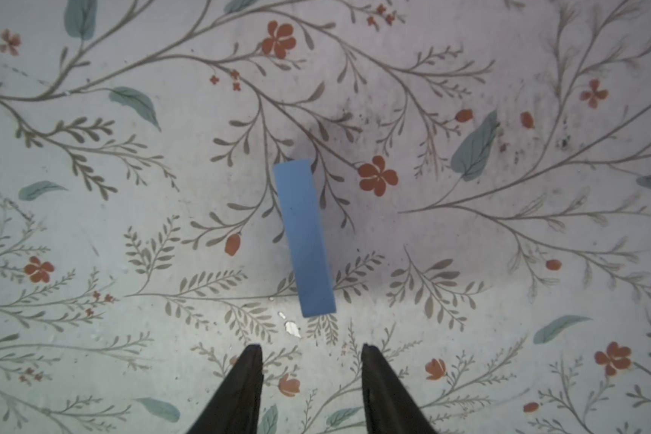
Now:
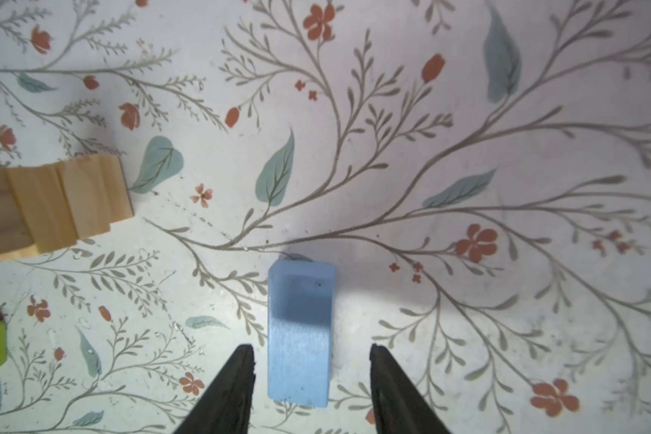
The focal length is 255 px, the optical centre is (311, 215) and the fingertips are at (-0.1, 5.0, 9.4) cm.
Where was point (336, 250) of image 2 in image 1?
[158, 74]
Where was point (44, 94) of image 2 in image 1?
out of view
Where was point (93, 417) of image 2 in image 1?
out of view
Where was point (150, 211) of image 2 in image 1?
out of view
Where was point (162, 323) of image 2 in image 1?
out of view
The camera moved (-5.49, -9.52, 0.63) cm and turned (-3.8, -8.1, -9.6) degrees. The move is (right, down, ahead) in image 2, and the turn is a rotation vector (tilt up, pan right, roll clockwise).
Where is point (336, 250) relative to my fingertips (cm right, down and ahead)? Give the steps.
In image 1: (158, 74)
Lens distortion: small
Corrected for the turn = (158, 74) rotated by (3.8, 8.1, 9.6) degrees = (224, 41)
Shift in y = 41 - 250 = -209 px
Pixels from centre = 41 - 215 = -174 px
Depth = (focal length * move down - pixels from centre * move ahead) / shift = (255 * (-9.52) - (-174) * 0.63) / (-209) = (-2427.6 - (-109.62)) / (-209) = -2317.98 / (-209) = 11.1 cm
Right of the camera = (x - centre x) * depth / focal length = (336 - 311) * 11.1 / 255 = 1.1 cm
Down from the camera = (y - centre y) * depth / focal length = (250 - 215) * 11.1 / 255 = 1.5 cm
Offset = (right, down, depth) - fingertips = (1.1, 1.5, 11.1) - (-0.1, 5.0, 9.4) = (1.2, -3.5, 1.7) cm
If I closed now, would that point be between the fingertips? no
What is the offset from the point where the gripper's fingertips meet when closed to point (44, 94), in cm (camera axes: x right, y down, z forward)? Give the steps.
In image 1: out of view, so can't triangulate
Estimated depth: about 12.7 cm
Right of the camera: about -13.4 cm
Down from the camera: about -5.7 cm
Offset = (right, down, depth) - fingertips = (-13.4, -5.7, 12.7) - (-0.1, 5.0, 9.4) = (-13.3, -10.7, 3.3) cm
If I closed now, would that point be between the fingertips? no
